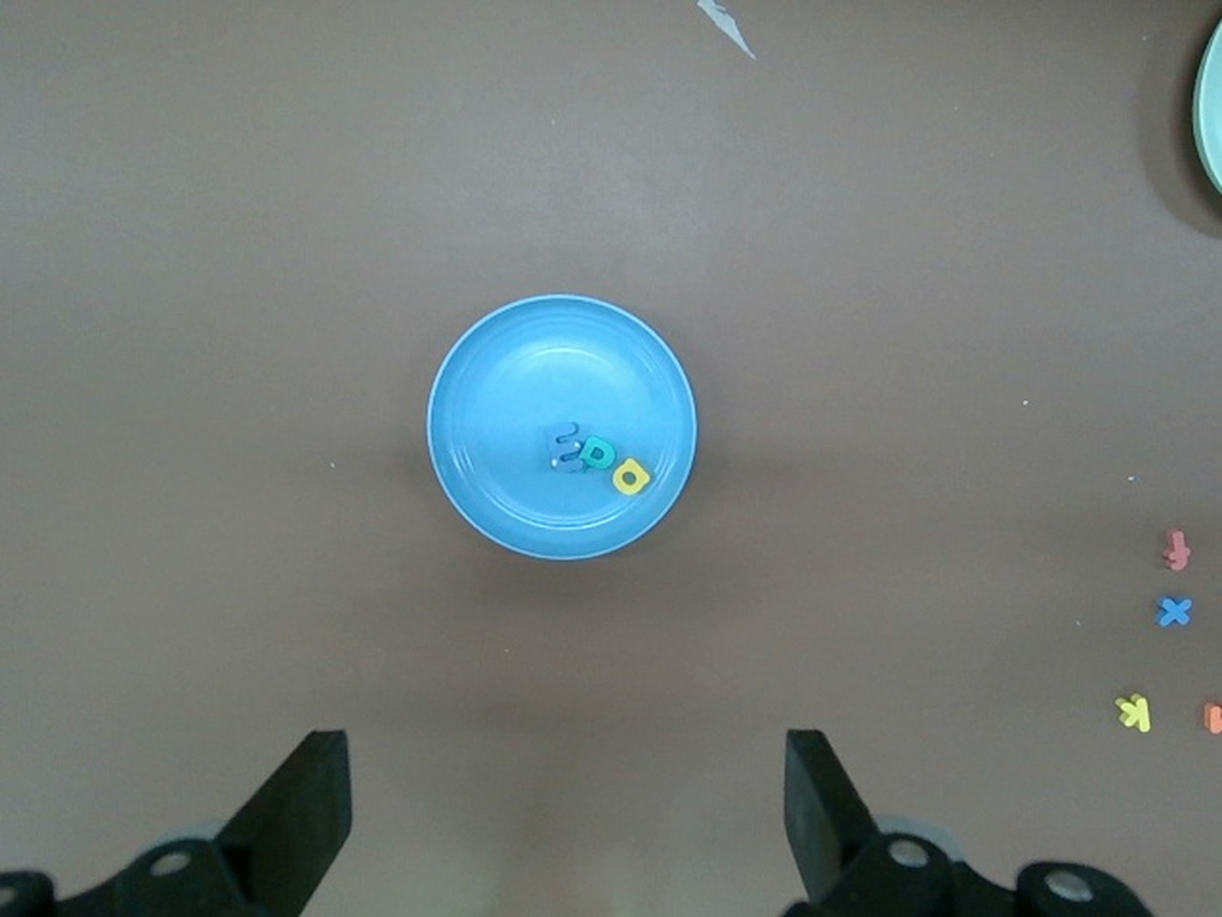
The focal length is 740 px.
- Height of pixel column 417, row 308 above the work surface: 0.0 centimeters
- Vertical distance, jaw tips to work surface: 41.3 centimeters
